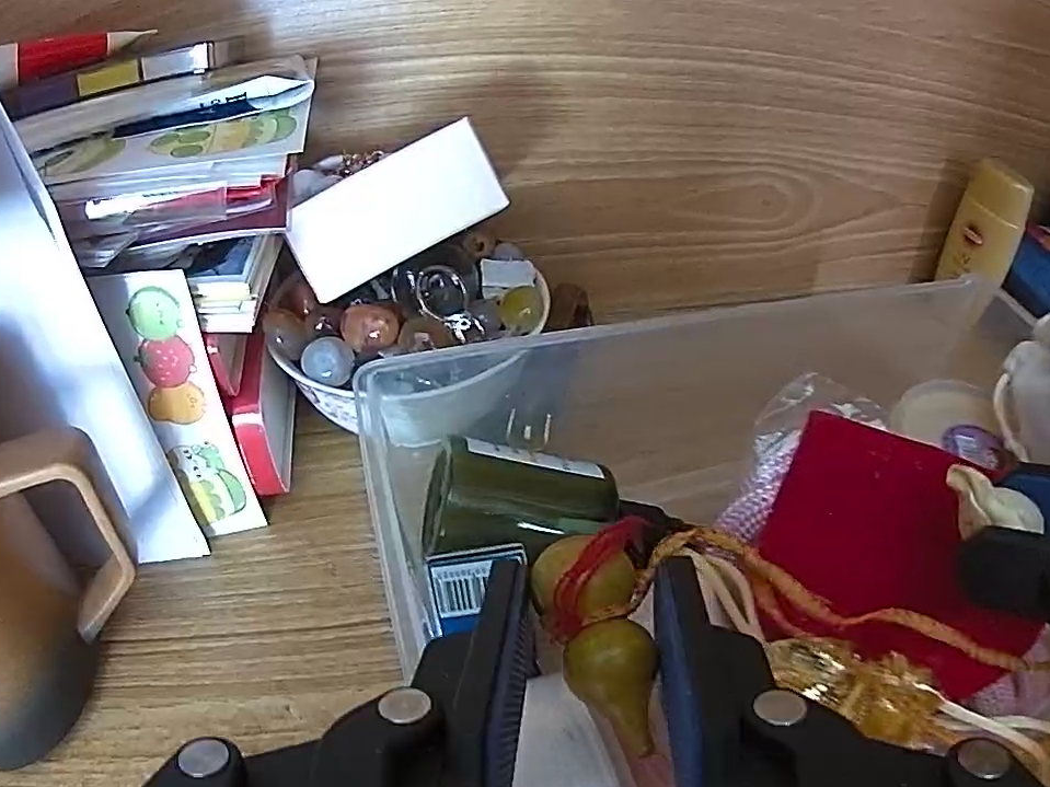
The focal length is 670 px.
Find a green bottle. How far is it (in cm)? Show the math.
Pixel: (489, 495)
Edge pixels: (426, 495), (619, 503)
Size in pixels = √((619 - 426)² + (503 - 495)²) = 193 px
True size ≈ 5.6 cm
Depth = focal length · true size / size in pixels = 670 · 5.6 / 193 = 19.4 cm
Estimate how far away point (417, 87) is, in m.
0.241
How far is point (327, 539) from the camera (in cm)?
22.2
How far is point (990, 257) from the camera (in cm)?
32.7
